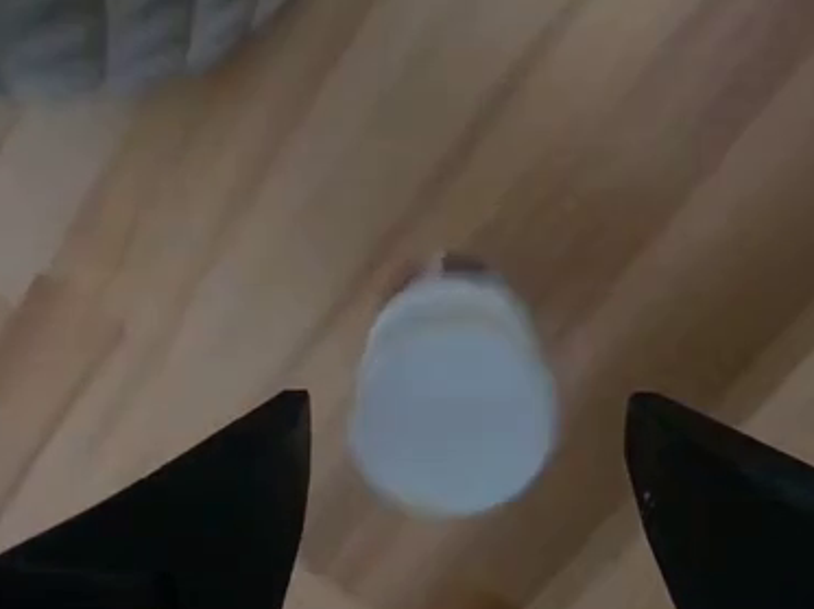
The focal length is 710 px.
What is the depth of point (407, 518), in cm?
19.5
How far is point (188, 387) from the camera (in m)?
0.187
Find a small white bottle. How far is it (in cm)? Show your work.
Location: (452, 422)
Edge pixels: (356, 387), (553, 387)
Span in the image = 553 − 356 = 197 px
True span ≈ 3.2 cm
Depth = focal length × true span ÷ span in the image = 710 × 3.2 ÷ 197 = 11.5 cm
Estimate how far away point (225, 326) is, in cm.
18.2
